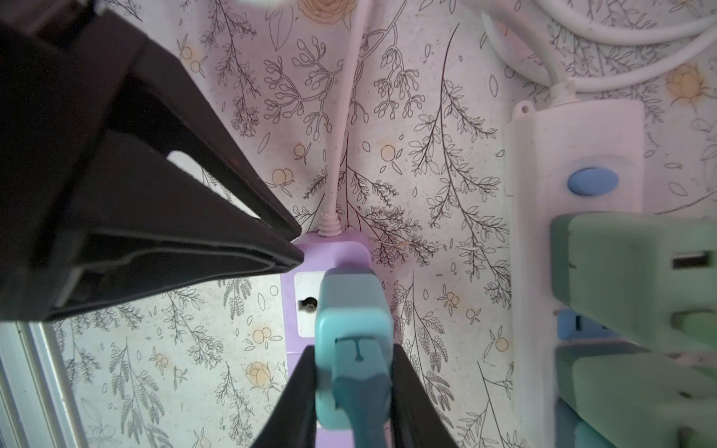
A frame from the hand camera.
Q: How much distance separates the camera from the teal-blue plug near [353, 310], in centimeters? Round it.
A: I'd estimate 8 centimeters.
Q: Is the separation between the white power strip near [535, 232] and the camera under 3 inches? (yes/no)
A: No.
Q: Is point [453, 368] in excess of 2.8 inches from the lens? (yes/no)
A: Yes.
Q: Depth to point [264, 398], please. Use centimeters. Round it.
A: The camera is 17 centimeters from point [264, 398].
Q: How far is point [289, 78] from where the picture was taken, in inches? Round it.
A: Roughly 6 inches.
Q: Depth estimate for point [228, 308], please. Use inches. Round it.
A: It's about 7 inches away.
